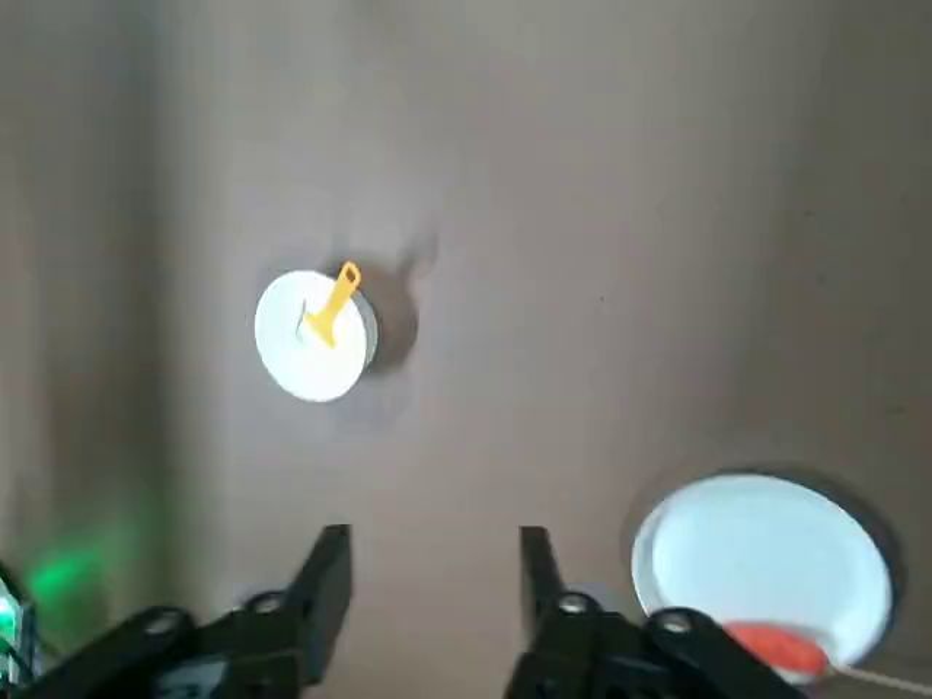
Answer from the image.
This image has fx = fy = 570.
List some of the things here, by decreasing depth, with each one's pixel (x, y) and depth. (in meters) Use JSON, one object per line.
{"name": "white round container", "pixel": [296, 357], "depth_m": 0.532}
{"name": "yellow handled tool", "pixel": [348, 280], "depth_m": 0.487}
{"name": "white plate", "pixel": [728, 548], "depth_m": 0.461}
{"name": "orange-red spatula", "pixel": [782, 648], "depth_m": 0.440}

